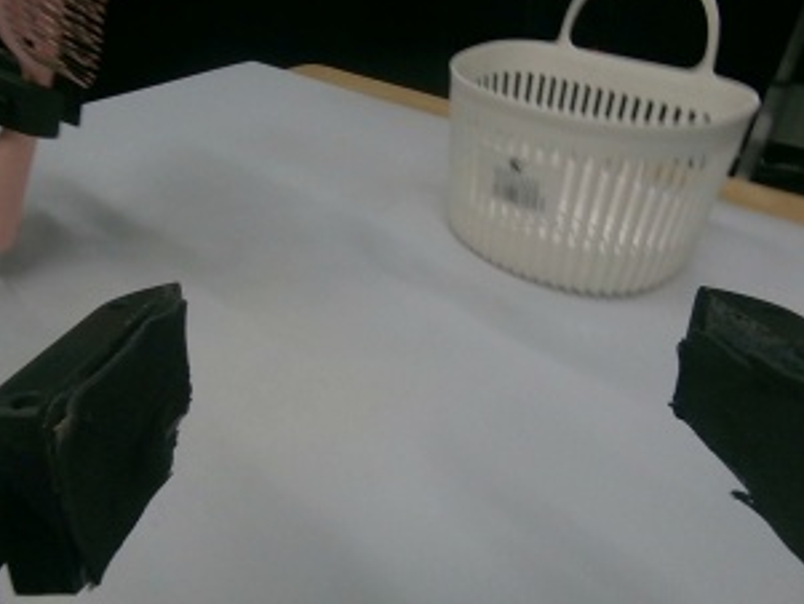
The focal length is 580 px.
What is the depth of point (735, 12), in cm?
147.3
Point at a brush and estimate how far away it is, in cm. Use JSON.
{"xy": [30, 44], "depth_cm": 25.2}
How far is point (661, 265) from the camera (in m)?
0.312
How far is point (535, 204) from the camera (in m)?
0.300
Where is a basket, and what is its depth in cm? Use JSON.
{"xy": [594, 164], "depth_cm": 27.3}
